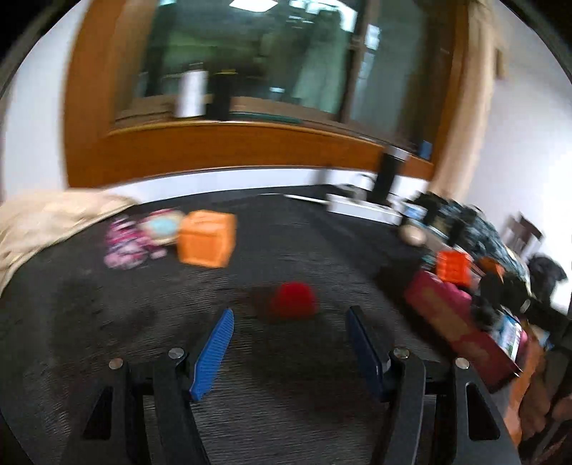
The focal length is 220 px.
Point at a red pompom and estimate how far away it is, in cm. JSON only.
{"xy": [295, 299], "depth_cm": 22.2}
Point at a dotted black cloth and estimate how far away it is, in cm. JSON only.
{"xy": [289, 397], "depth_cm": 16.1}
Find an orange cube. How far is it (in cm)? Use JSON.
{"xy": [207, 234], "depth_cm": 25.0}
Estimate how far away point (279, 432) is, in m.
0.133
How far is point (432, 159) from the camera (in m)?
1.019
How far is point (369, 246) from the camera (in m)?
0.395
